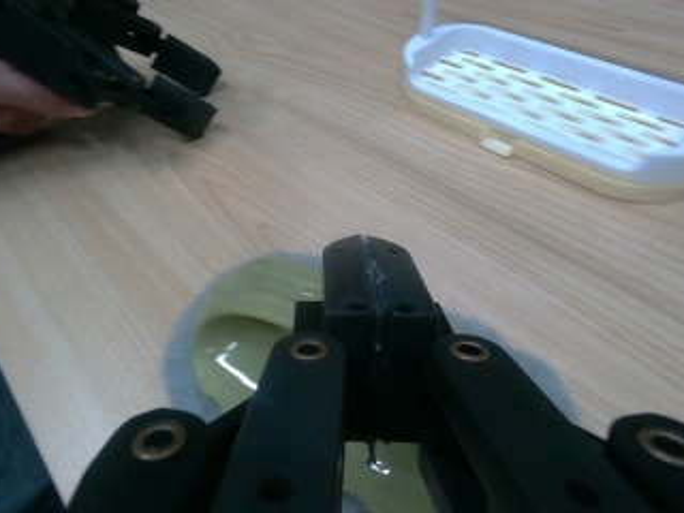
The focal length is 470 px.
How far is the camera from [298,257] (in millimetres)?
211

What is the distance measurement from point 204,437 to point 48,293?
0.190 m

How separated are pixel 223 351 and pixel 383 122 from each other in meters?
0.170

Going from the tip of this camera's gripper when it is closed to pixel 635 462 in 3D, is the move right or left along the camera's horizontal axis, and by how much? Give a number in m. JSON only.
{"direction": "right", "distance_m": 0.032}

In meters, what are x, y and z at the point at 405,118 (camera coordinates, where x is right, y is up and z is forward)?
(0.037, 0.081, 0.276)

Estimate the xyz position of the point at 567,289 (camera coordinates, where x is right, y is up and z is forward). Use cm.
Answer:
(9.1, -1.3, 19.3)

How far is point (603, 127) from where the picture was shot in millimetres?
239

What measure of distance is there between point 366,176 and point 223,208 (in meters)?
0.076

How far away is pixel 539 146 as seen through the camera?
23.5 centimetres

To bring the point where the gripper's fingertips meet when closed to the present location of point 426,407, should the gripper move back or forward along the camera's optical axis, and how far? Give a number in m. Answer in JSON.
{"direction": "back", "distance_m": 0.032}

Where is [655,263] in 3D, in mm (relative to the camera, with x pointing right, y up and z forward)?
(129, -3, 199)

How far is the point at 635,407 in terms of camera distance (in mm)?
161

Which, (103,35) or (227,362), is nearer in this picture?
(227,362)

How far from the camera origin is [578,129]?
0.784 feet

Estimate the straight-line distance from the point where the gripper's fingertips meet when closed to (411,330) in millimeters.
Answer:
35

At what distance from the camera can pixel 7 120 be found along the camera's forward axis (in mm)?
259

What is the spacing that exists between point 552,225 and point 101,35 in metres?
0.270

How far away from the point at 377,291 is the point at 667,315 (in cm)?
15.2

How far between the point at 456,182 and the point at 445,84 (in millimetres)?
71

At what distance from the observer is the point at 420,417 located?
0.269 ft

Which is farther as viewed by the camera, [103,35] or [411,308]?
[103,35]

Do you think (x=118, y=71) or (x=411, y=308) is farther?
(x=118, y=71)

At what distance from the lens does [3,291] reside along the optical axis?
20.9 centimetres

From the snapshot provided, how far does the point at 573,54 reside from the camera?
0.859 ft

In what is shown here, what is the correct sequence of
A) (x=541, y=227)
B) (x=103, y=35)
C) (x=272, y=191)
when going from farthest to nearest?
1. (x=103, y=35)
2. (x=272, y=191)
3. (x=541, y=227)

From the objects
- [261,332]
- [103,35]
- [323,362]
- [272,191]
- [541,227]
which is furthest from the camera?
[103,35]

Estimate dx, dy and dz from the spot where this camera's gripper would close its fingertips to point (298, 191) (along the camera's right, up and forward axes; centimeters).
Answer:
(-2.5, 4.0, 12.8)
